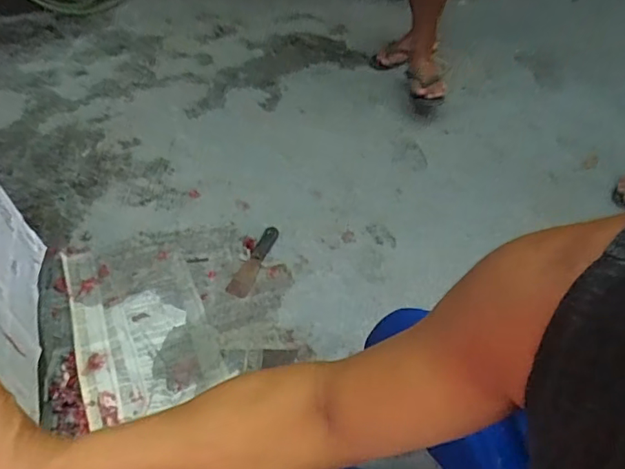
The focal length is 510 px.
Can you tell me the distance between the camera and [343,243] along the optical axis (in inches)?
47.27

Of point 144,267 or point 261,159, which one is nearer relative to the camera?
point 144,267

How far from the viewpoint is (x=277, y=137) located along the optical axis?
5.101 feet

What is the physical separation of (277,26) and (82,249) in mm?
1428

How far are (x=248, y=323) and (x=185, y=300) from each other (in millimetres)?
154

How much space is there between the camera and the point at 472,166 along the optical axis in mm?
1385

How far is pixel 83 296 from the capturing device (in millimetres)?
1106

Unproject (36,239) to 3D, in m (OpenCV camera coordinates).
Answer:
(-0.579, 0.010, 1.080)

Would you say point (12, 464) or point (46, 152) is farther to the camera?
point (46, 152)

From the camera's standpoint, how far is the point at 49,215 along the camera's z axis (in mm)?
1306

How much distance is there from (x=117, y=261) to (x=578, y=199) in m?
1.201

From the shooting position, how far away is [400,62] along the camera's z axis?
74.26 inches

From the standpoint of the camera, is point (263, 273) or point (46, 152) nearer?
point (263, 273)

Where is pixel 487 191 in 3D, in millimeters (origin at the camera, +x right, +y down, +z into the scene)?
(464, -114, 1362)

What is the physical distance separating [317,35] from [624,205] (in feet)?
4.721

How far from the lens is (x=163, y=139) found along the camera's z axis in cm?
155.9

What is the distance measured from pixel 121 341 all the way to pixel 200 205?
41.3 cm

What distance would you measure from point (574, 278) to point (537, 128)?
129.8 cm

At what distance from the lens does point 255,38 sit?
7.357ft

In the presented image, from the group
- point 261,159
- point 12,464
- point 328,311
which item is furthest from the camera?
point 261,159

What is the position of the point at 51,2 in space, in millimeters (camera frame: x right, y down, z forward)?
(-1138, -1014, 2250)

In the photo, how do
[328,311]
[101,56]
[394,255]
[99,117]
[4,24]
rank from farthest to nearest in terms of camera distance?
[4,24]
[101,56]
[99,117]
[394,255]
[328,311]

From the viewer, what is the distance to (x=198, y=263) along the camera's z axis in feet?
3.848
